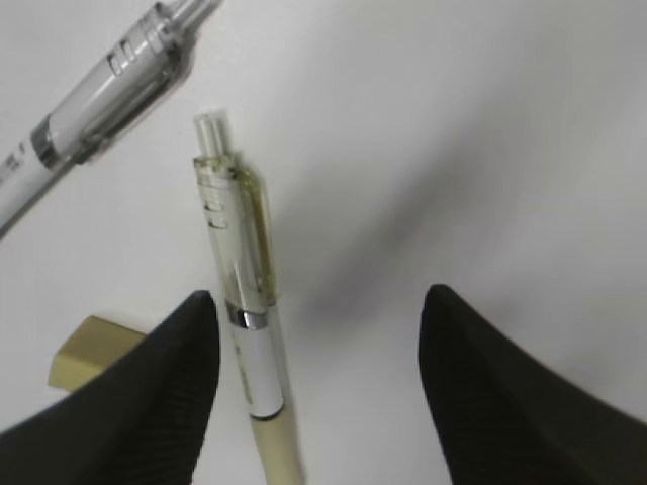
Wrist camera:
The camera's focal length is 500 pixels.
* **fingers to the pen at [149, 61] forward along the tool axis:** 26 mm
* **tool-frame up/down offset to the pen at [149, 61]:** 59 mm up
* **lateral correction for the pen at [149, 61]:** 40 mm to the left
